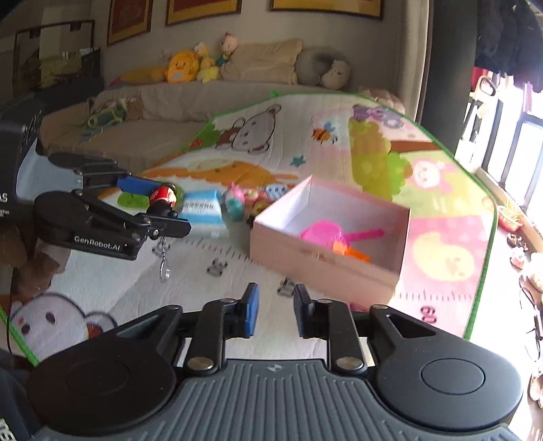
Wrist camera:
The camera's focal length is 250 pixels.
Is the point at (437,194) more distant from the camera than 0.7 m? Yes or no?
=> no
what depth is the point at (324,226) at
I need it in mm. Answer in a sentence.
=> The estimated depth of the point at (324,226) from the camera is 386 mm.
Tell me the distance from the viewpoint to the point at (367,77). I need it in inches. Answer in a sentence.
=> The estimated depth of the point at (367,77) from the camera is 46 in.
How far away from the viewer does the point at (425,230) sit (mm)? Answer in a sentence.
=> The estimated depth of the point at (425,230) from the camera is 421 mm.
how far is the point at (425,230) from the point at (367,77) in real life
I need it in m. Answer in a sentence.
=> Taking depth into account, the point at (367,77) and the point at (425,230) are 1.17 m apart.
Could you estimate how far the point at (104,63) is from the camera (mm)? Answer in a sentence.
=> In this image, the depth of the point at (104,63) is roughly 1718 mm.
